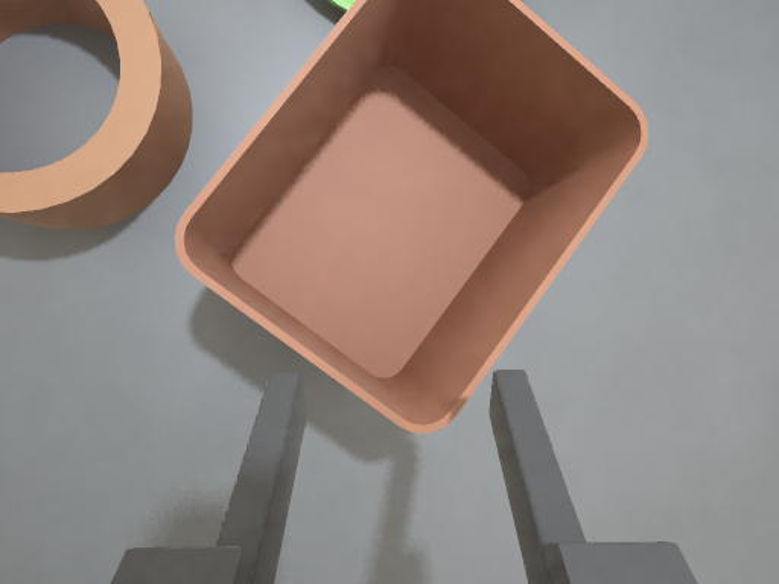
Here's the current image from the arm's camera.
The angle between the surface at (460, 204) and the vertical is 90 deg.
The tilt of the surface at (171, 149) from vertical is 0 deg.
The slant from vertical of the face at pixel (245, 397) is 90 deg.
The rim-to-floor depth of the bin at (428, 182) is 8.5 cm.
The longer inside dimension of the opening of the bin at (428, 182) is 12.3 cm.
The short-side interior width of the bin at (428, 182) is 9.5 cm.
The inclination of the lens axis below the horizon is 81 deg.
